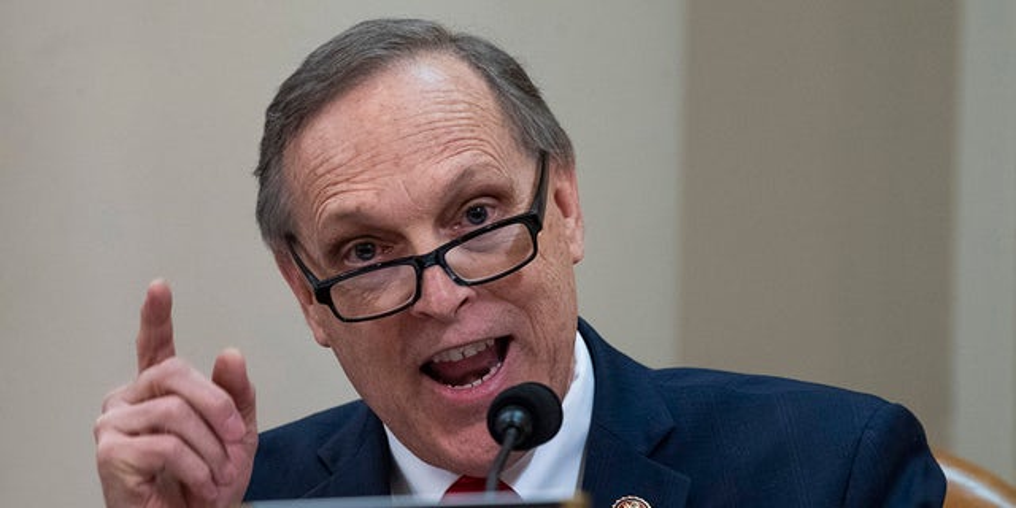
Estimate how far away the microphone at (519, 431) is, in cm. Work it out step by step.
Opposite edges: (484, 487), (563, 415)
Physical size across the line of sight ≈ 13.7 cm
Apparent size = √((563 - 484)² + (487 - 415)²) = 107 px
Focal length ≈ 3230 px
Distance = focal length · physical size / apparent size = 3230 · 13.7 / 107 = 413.6 cm
